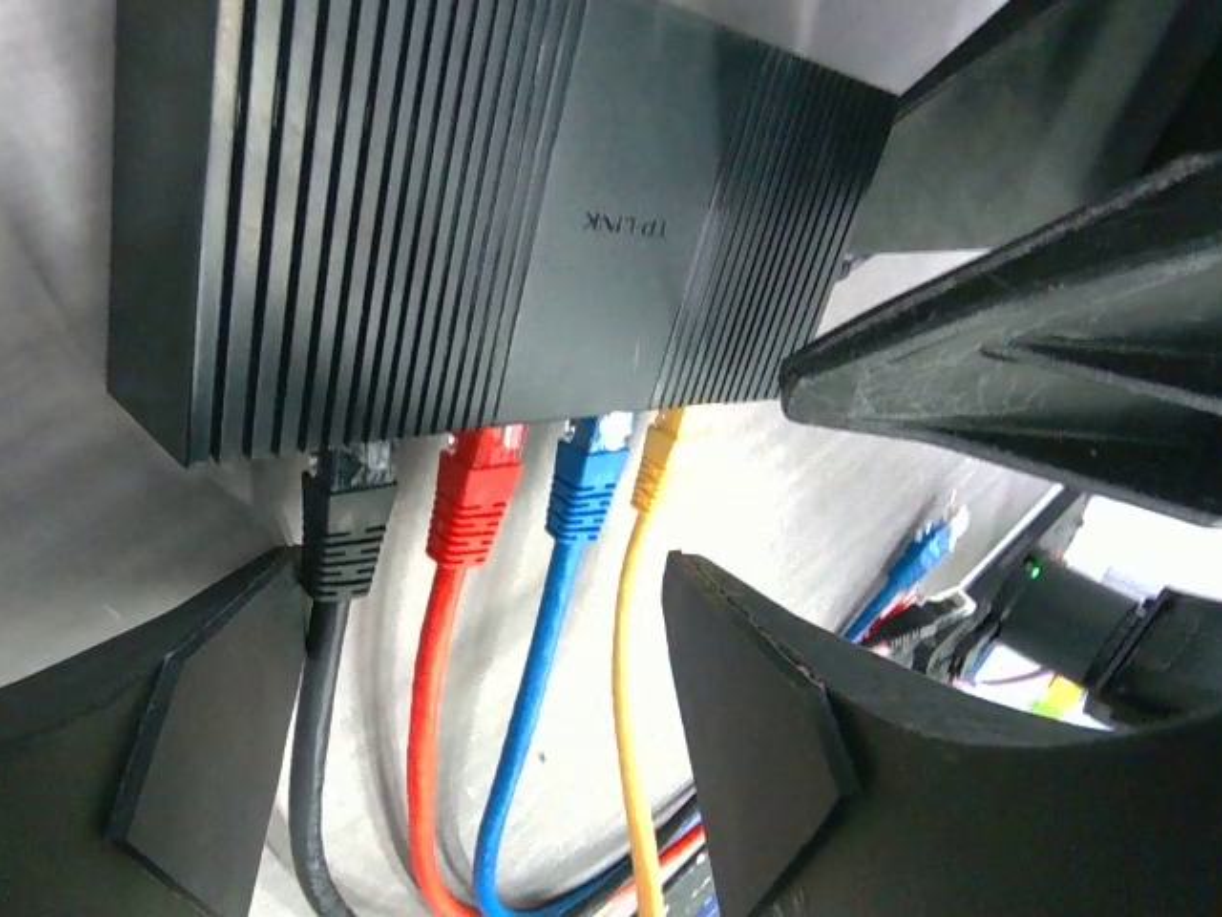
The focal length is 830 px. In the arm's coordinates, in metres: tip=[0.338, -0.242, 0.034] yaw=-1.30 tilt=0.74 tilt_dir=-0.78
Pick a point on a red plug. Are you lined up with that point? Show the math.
Red plug: pixel (478, 472)
Where the gripper would land if lowered straight down: (463, 548)
Gap right in the image ≈ 0.002 m
Gap up in the image ≈ 0.016 m
Image right, in the arm's axes = (cos(yaw), sin(yaw)) = (cos(-1.30), sin(-1.30)) = (0.267, -0.964)
Image up, in the arm's axes = (-sin(yaw), cos(yaw)) = (0.964, 0.267)
Move = gap right * image right + gap up * image up = 0.002 * (0.267, -0.964) + 0.016 * (0.964, 0.267) = (0.016, 0.002) m
Target = tip + move = (0.338, -0.242) + (0.016, 0.002) = (0.354, -0.240) m
Length of the move = sqrt(0.016^2 + 0.002^2) = 0.016 m
Lined up (within 0.02 m)? 0.016 < 0.02, so yes
